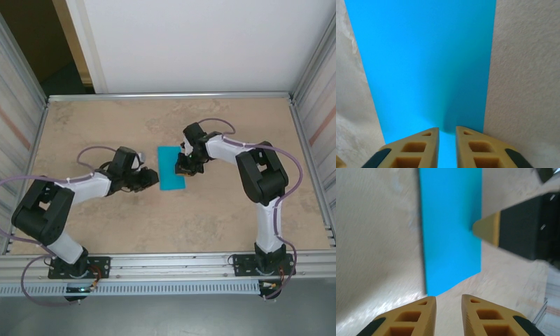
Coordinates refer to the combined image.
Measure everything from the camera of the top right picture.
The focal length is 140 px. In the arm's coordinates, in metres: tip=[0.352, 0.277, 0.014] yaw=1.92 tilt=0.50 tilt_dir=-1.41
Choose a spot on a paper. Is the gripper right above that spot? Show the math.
Paper: pixel (423, 63)
Where the gripper would land: (449, 130)
Error right in the image: about -0.017 m
Error up in the image: about 0.046 m
Image right, in the arm's axes = (cos(yaw), sin(yaw)) = (cos(1.92), sin(1.92)) = (-0.342, 0.940)
Image up, in the arm's axes = (-sin(yaw), cos(yaw)) = (-0.940, -0.342)
Move = error right * image right + error up * image up = -0.017 * (-0.342, 0.940) + 0.046 * (-0.940, -0.342) = (-0.037, -0.032) m
Target = tip + move = (0.352, 0.277) + (-0.037, -0.032) = (0.315, 0.245) m
Length of the move = sqrt((-0.037)^2 + (-0.032)^2) = 0.049 m
Lined up (within 0.02 m)? 0.049 >= 0.02, so no
